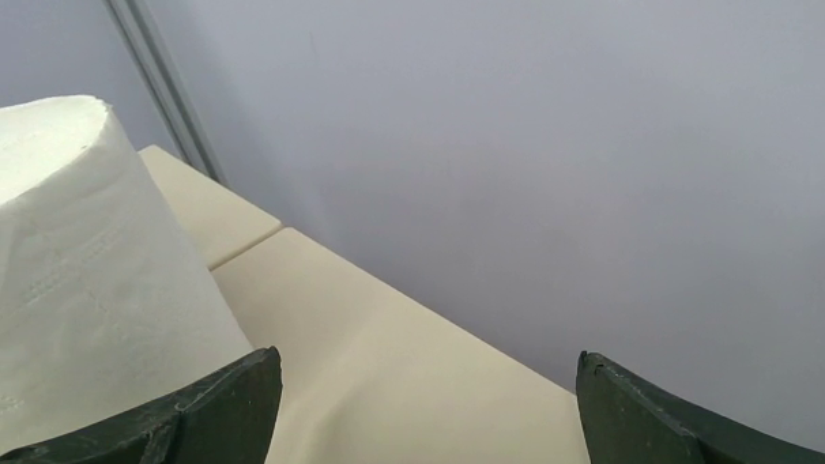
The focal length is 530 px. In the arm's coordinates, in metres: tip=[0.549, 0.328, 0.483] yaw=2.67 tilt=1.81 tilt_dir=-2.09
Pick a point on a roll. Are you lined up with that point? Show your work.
Roll: at (113, 312)
Spot straight below the gripper: (437, 415)
Offset right in the image ≈ -0.081 m
Offset up in the image ≈ 0.004 m
Image right, in the arm's axes = (cos(yaw), sin(yaw)) = (cos(2.67), sin(2.67)) = (-0.891, 0.454)
Image up, in the arm's axes = (-sin(yaw), cos(yaw)) = (-0.454, -0.891)
Move = offset right · image right + offset up · image up = -0.081 · (-0.891, 0.454) + 0.004 · (-0.454, -0.891) = (0.070, -0.040) m
New position = tip + move = (0.549, 0.328) + (0.070, -0.040) = (0.619, 0.288) m
Length of the move = √(0.070² + (-0.040)²) = 0.081 m
Lined up (within 0.02 m)? 0.081 ≥ 0.02, so no
